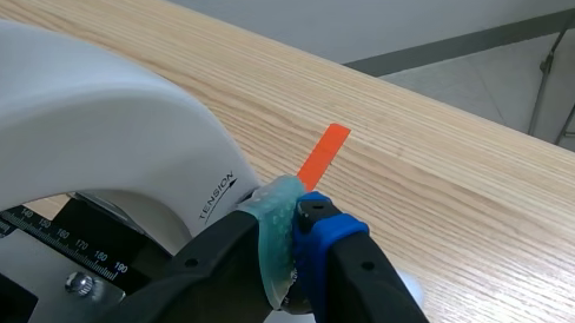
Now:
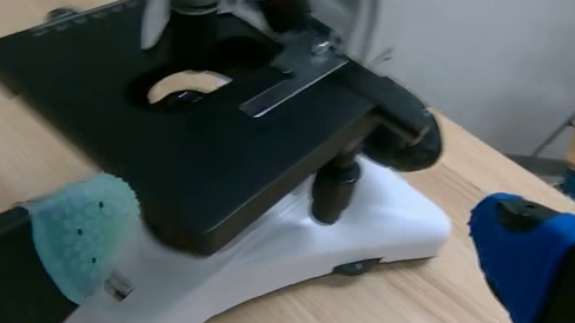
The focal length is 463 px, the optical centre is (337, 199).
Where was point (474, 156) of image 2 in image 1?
[457, 140]
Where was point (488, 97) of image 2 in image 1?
out of view
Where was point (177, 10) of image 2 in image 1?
out of view
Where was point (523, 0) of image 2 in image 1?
out of view
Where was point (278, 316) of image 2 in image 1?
out of view
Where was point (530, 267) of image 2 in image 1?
on the gripper
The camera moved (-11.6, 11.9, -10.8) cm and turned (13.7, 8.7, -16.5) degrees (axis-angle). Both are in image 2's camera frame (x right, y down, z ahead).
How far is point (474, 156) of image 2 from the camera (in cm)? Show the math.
Match in image 1: (457, 140)
Lens distortion: small
With the camera's turn undone = (457, 140) rotated by (-13.7, -8.7, 16.5) degrees = (381, 276)
Disparity in y = 276 - 156 = 120 px
Pixels from centre = 276 - 199 = 77 px
Depth = (focal length * move down - pixels from centre * move ahead) / disparity = (463 * 11.9 - 77 * (-10.8)) / 120 = (5509.7 - (-831.6)) / 120 = 6341.3 / 120 = 52.8 cm
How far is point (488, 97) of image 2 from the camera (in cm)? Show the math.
Match in image 1: out of view, so can't triangulate
Estimated depth: about 141.3 cm
